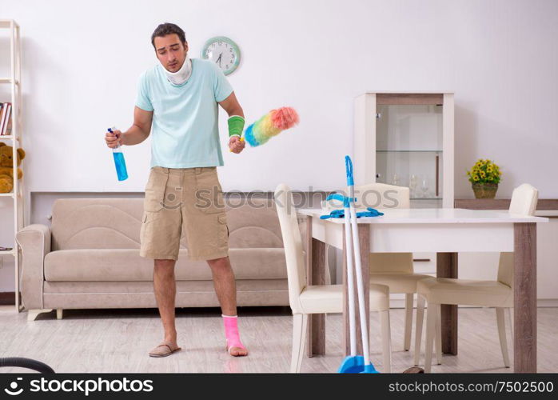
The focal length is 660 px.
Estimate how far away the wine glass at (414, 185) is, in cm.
461.7
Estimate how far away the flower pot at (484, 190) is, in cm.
473.0
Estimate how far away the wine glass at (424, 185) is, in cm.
460.5
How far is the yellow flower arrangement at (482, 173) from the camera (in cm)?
474.6
